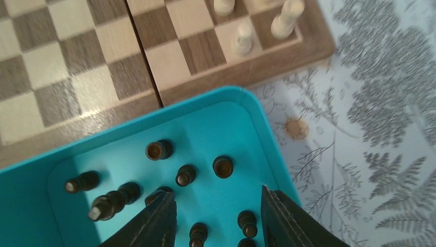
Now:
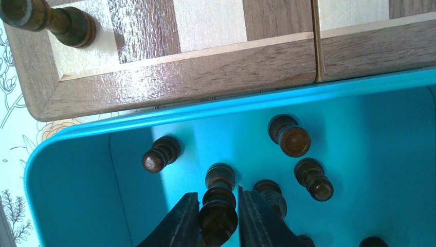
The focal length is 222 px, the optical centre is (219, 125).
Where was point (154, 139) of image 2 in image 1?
[78, 174]
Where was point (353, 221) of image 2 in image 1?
[227, 202]
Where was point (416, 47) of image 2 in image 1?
[209, 87]
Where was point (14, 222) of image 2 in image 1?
out of view
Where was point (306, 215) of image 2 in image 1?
[194, 206]
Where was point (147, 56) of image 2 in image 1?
[61, 120]
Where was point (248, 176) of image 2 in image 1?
[147, 187]
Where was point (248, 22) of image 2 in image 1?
[117, 91]
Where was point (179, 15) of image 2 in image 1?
[78, 94]
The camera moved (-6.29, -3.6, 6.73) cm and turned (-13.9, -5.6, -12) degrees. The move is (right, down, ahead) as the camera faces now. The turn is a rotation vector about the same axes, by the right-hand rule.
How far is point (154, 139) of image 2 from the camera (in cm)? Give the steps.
Match in image 1: (78, 174)
Lens distortion: small
Corrected for the turn = (78, 174) rotated by (13.9, 5.6, 12) degrees = (107, 92)
Parallax in x = 107 − 154 = -47 px
Pixels from centre = 107 − 219 = -112 px
Depth = (focal length × move right − pixels from centre × move ahead) ÷ parallax = (222 × (-6.29) − (-112) × 6.73) ÷ (-47) = (-1396.38 − (-753.76)) ÷ (-47) = -642.62 ÷ (-47) = 13.7 cm
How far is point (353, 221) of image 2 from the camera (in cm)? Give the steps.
Match in image 1: (227, 202)
Lens distortion: small
Corrected for the turn = (227, 202) rotated by (13.9, 5.6, 12) degrees = (238, 148)
Parallax in x = 238 − 353 = -115 px
Pixels from centre = 238 − 219 = 19 px
Depth = (focal length × move right − pixels from centre × move ahead) ÷ parallax = (222 × (-6.29) − 19 × 6.73) ÷ (-115) = (-1396.38 − 127.87) ÷ (-115) = -1524.25 ÷ (-115) = 13.3 cm
